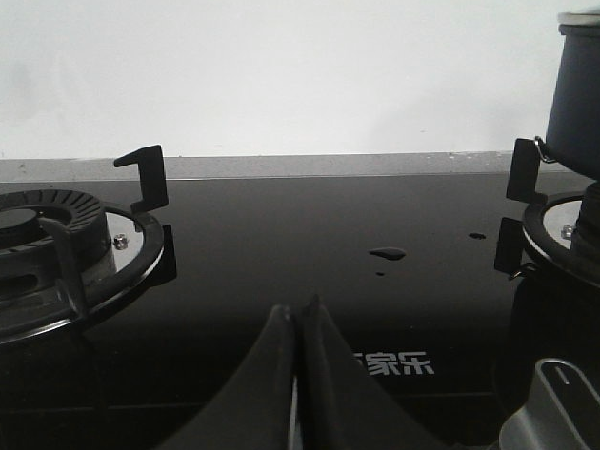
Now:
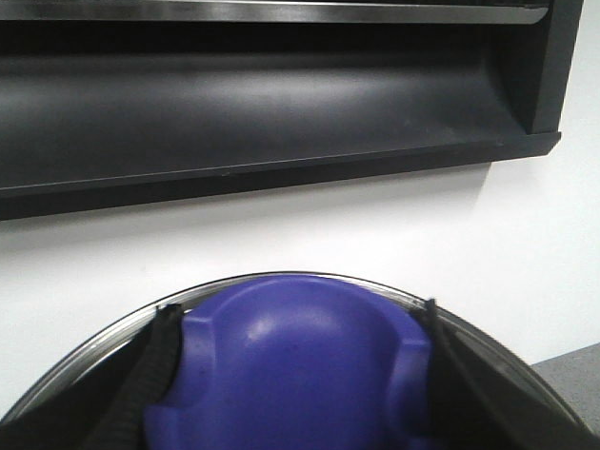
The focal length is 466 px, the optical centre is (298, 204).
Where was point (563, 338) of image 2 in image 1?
out of view
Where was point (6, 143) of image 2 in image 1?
out of view
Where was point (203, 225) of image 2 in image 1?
out of view
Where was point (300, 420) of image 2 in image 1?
out of view
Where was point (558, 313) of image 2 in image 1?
out of view
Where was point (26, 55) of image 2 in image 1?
out of view
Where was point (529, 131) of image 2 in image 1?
out of view
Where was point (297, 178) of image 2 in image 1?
out of view
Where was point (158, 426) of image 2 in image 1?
out of view
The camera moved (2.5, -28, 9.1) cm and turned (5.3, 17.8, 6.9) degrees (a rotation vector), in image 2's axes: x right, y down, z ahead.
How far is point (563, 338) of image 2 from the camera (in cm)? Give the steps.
In image 1: out of view, so can't triangulate
Depth by eye ≈ 63.1 cm
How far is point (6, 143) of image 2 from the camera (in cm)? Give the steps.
In image 1: out of view, so can't triangulate
Depth by eye ≈ 29.7 cm
